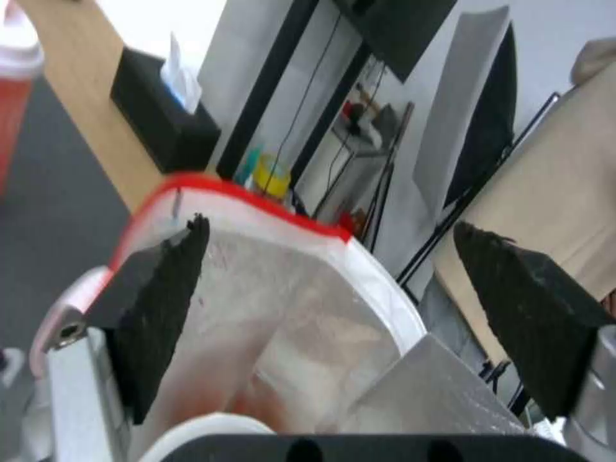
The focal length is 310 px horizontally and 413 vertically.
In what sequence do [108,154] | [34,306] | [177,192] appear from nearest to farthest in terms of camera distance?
[177,192] < [34,306] < [108,154]

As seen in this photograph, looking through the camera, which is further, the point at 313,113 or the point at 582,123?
the point at 313,113

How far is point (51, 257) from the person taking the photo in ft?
1.435

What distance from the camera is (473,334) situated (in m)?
0.855

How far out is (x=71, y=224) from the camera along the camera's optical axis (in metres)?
0.481

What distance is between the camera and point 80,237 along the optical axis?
0.481m

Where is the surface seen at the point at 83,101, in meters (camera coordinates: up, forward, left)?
(0.201, 0.644, 0.470)

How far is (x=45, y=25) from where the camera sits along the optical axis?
69.6 cm

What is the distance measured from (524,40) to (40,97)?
8.420 ft

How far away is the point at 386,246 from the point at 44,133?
253.1cm

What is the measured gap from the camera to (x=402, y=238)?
2713 mm

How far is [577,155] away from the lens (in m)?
0.682

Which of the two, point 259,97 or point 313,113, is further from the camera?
point 313,113

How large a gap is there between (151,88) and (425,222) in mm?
2355

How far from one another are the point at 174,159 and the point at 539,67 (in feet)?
7.835

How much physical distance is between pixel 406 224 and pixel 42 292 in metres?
2.569

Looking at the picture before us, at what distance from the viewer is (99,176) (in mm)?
566

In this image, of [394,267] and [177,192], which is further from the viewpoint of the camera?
[394,267]

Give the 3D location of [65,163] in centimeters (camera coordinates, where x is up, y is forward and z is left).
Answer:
(8.6, 53.4, 42.0)

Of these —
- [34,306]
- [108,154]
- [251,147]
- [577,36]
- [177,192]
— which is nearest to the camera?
[177,192]

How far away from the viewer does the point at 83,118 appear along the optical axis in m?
0.618

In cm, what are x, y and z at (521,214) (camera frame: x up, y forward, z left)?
(2.8, 75.8, -52.2)

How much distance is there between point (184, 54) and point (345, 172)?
1.145 metres
